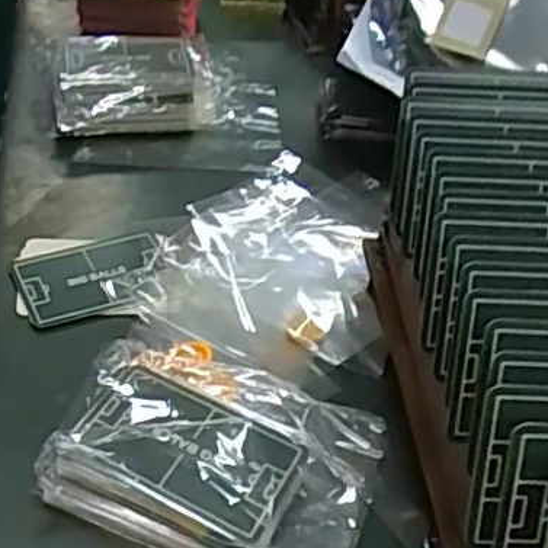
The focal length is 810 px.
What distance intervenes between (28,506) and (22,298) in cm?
12.6

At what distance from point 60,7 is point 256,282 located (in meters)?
0.386

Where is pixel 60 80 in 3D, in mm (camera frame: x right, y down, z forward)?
(-134, -121, 501)

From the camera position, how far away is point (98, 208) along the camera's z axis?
47.1cm

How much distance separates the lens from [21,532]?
1.010 ft

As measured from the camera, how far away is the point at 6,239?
0.438 m

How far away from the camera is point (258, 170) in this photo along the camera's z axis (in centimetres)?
51.2

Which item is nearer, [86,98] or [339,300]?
[339,300]

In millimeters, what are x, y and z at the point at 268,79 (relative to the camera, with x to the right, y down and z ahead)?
(-7, -138, 599)

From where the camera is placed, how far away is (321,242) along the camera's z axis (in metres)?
0.456

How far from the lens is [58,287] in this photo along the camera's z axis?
1.365ft

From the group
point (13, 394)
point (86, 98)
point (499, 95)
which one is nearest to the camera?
point (13, 394)

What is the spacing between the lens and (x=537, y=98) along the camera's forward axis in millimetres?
400

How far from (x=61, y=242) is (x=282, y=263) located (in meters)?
0.123

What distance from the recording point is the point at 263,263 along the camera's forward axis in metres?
0.434

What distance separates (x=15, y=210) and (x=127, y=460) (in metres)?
0.214

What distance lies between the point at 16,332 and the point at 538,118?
0.259 metres

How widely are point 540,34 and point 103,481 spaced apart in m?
0.419

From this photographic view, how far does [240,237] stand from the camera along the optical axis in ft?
1.456

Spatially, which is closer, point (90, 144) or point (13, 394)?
point (13, 394)

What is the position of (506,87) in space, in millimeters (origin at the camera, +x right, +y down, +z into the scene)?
(102, -83, 400)

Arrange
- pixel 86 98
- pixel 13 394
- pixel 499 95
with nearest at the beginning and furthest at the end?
pixel 13 394
pixel 499 95
pixel 86 98
